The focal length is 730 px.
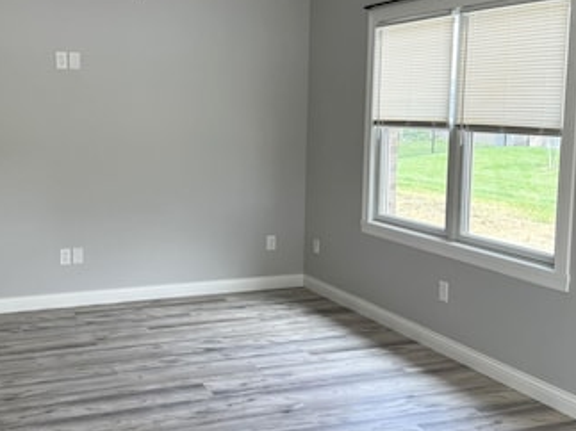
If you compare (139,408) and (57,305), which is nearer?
(139,408)

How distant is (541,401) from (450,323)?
0.80 metres

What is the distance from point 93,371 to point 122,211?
1.69 m

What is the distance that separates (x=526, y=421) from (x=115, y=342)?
8.22 ft

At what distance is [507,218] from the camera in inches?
166

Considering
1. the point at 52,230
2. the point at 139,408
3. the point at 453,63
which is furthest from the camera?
the point at 52,230

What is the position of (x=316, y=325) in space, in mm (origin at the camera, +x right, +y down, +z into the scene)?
(194, 782, 5254)

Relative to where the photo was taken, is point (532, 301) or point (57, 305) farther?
point (57, 305)

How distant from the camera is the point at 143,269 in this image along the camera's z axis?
5719 mm

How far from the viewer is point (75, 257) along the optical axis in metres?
5.46

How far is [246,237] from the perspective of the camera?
240 inches

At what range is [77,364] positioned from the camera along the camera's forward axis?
430 centimetres

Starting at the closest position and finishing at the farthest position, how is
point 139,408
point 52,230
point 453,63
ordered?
1. point 139,408
2. point 453,63
3. point 52,230

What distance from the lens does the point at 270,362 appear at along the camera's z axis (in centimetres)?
448

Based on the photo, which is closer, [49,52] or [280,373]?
[280,373]

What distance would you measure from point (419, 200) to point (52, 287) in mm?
2790

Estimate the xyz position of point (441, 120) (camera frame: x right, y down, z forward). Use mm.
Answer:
(945, -597, 4641)

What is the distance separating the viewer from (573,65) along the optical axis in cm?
367

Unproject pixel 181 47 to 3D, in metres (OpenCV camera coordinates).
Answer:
(-0.84, -1.32, 5.63)

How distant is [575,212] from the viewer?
12.3 ft

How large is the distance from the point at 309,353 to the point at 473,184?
145 cm

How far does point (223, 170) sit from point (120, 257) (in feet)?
3.60

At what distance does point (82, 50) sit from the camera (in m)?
5.29
